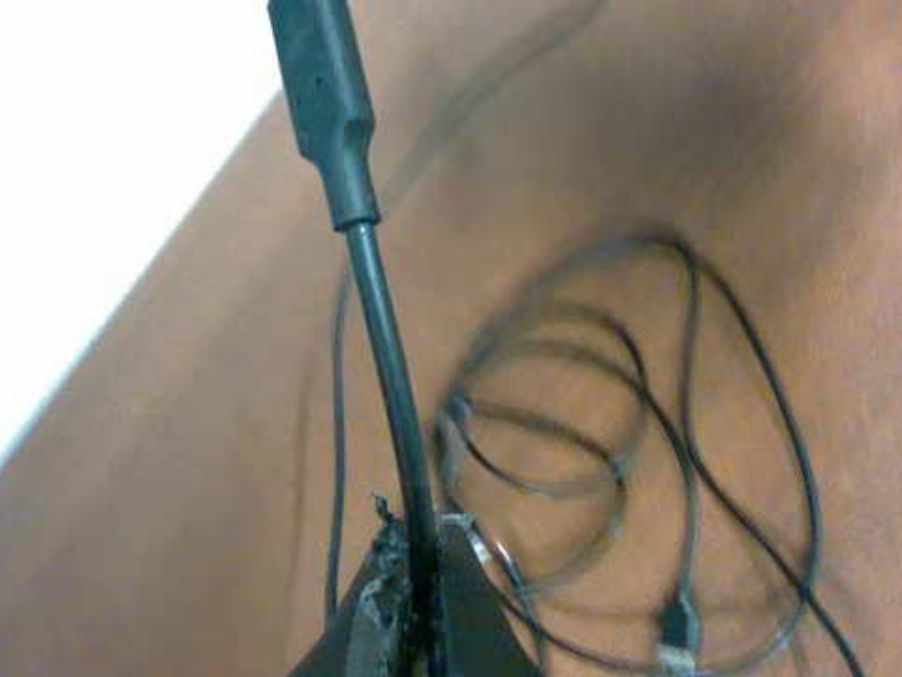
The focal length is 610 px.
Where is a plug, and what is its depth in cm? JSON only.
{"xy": [327, 94], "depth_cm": 8.6}
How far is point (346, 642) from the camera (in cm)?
6.1
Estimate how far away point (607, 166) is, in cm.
34.7
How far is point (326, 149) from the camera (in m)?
0.087
